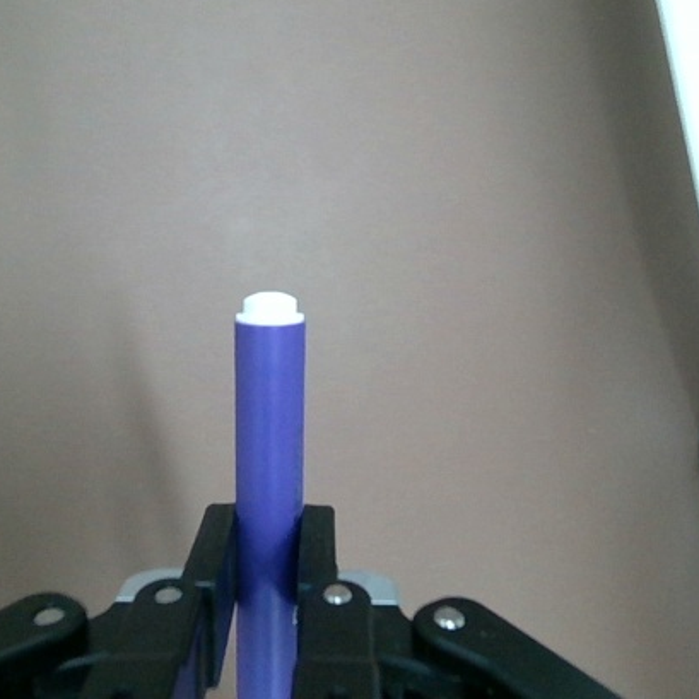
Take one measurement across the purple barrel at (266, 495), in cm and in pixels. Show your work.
Real span ~ 1.5 cm
Edge pixels: (234, 495), (303, 495)
Span in pixels = 303 - 234 = 69 px
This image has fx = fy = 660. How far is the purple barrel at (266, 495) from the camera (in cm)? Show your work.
Depth = focal length * real span / span in pixels = 660 * 1.5 / 69 = 14.3 cm
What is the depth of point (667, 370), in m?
0.459
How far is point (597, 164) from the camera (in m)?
0.453
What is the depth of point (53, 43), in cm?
38.5
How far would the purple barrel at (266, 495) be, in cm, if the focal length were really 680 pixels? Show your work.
Depth = focal length * real span / span in pixels = 680 * 1.5 / 69 = 14.8 cm
